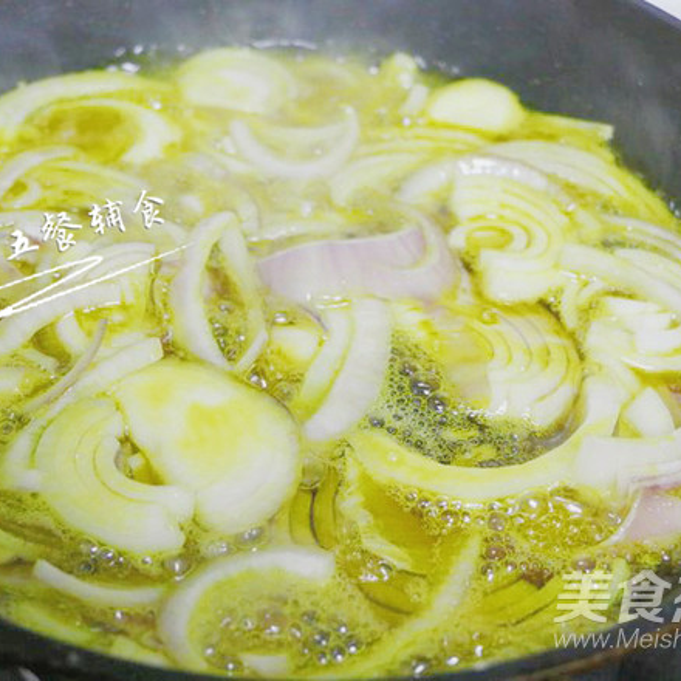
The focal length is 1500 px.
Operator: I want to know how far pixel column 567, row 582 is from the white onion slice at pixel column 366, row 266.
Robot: 10.6 cm
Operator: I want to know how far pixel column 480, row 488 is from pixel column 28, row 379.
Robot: 11.4 cm
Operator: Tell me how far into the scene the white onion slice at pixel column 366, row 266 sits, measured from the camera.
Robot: 40.7 cm
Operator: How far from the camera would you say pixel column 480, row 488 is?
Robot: 35.7 cm
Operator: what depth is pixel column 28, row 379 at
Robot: 37.2 cm
